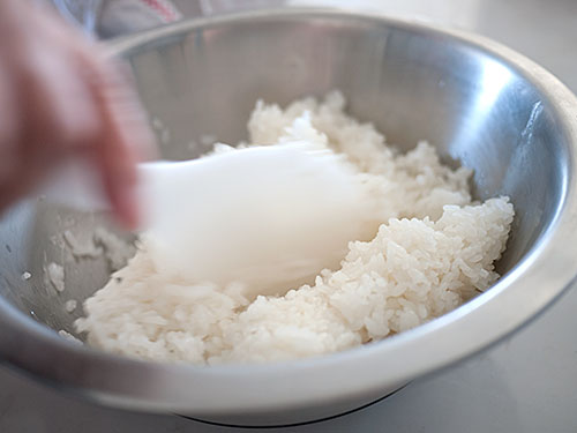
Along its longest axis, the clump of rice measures 6.9 inches.
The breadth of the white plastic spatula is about 2.5 inches.
